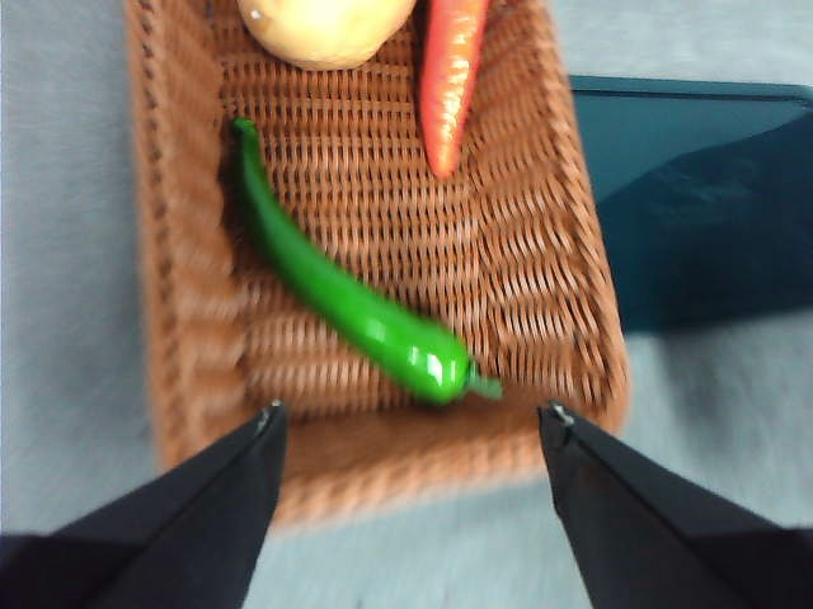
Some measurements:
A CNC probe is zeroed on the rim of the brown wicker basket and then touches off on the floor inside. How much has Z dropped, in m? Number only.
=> 0.055
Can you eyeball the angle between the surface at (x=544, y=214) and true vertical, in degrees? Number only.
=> 26
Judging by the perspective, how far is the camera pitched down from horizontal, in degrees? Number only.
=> 69
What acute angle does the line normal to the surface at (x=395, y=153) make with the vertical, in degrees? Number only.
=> 1
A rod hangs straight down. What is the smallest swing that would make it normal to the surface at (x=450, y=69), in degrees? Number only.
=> 24
